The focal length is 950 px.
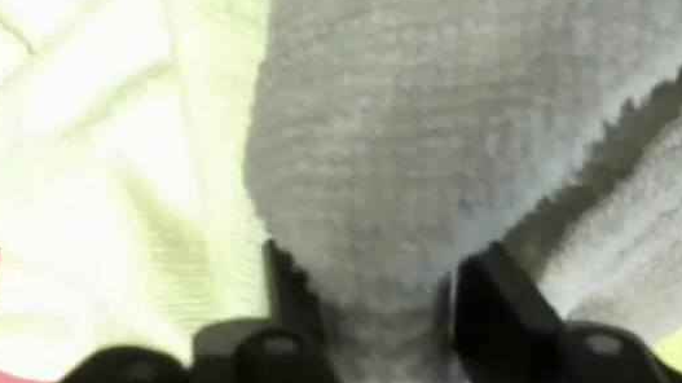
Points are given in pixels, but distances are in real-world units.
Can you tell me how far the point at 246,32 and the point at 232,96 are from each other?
0.054 feet

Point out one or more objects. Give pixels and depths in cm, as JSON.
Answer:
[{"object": "grey-white towel", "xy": [456, 27], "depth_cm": 15.7}]

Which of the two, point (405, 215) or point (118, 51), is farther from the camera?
point (118, 51)

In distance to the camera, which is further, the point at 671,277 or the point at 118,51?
the point at 118,51

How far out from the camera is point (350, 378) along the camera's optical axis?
15.5 cm

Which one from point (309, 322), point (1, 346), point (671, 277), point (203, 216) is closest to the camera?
point (309, 322)

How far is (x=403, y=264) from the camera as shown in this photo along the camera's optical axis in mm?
151

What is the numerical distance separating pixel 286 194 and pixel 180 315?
104mm

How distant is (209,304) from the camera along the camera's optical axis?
251mm

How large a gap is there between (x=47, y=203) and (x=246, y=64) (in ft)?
0.248

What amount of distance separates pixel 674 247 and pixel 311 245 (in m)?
0.063

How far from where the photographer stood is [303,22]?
16.8cm

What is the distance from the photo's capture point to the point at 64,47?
0.280 m

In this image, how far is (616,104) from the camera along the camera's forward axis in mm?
156

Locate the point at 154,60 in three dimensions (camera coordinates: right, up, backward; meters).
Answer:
(-0.052, 0.037, -0.260)

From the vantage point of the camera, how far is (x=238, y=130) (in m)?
0.240

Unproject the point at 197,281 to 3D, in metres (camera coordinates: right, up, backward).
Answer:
(-0.039, -0.024, -0.253)

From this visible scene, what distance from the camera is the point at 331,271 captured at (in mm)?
152
